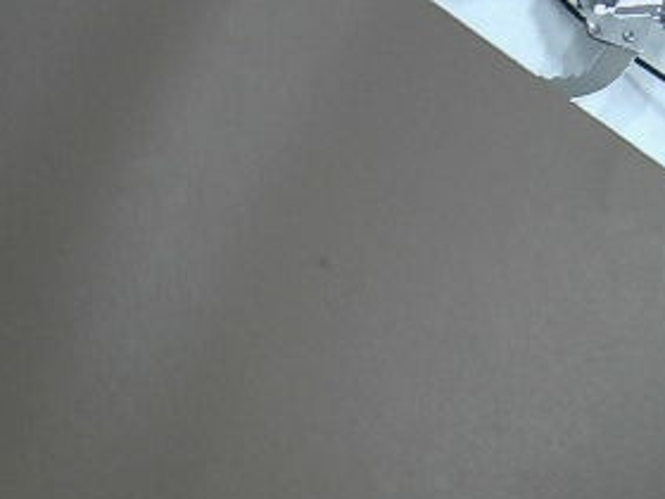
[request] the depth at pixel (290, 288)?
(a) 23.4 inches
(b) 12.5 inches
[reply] (b)
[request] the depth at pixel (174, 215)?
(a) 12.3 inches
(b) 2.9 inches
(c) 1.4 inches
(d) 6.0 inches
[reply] (a)
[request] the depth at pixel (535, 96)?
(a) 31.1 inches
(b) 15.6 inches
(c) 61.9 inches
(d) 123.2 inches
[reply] (b)
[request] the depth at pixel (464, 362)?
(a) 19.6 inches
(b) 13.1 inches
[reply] (b)
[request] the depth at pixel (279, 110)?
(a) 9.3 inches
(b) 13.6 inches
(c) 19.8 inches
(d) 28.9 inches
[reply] (b)
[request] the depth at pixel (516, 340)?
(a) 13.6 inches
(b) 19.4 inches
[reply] (a)
